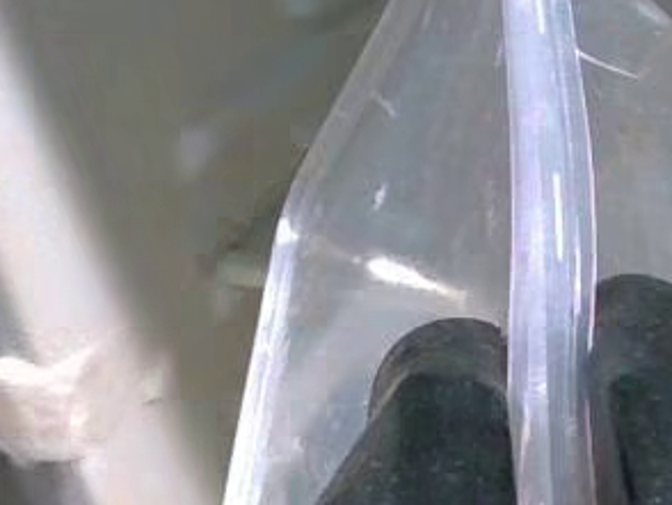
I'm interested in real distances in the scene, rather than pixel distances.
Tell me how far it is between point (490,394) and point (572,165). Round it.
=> I get 3 cm.
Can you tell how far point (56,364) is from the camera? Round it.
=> Somewhere near 27 cm.
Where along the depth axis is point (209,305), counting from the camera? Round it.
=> It's roughly 32 cm from the lens.
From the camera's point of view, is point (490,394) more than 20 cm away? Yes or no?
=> No.
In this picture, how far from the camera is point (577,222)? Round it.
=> It's roughly 9 cm from the lens.
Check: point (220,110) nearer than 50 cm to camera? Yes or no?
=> Yes.
